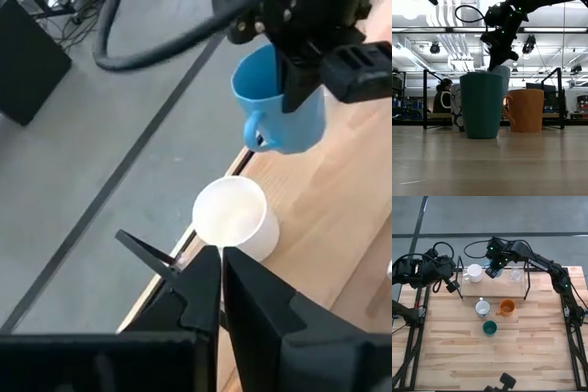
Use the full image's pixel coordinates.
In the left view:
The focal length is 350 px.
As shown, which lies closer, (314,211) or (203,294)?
(203,294)

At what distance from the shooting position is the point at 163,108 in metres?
1.970

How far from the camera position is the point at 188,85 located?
1963 millimetres

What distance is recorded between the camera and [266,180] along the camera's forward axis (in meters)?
0.492

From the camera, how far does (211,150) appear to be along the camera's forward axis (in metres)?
1.692

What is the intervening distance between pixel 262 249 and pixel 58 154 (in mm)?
2051

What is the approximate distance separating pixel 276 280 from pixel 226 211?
317 mm

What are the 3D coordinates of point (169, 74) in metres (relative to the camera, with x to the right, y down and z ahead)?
(-0.158, -0.715, 2.078)

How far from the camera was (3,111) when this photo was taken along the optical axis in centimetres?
236.9

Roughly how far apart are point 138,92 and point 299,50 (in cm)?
196.2

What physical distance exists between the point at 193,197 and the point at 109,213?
18.81 inches

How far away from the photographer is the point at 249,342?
74 mm

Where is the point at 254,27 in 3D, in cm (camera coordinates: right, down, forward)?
(3.9, -11.4, 24.0)

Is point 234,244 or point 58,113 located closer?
point 234,244

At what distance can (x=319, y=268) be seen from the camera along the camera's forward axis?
16.32 inches

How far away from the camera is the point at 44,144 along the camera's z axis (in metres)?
2.318

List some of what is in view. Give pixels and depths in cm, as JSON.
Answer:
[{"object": "blue mug", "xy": [279, 100], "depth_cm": 33.1}, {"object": "white cup", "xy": [234, 218], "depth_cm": 38.8}]

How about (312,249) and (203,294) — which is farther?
(312,249)
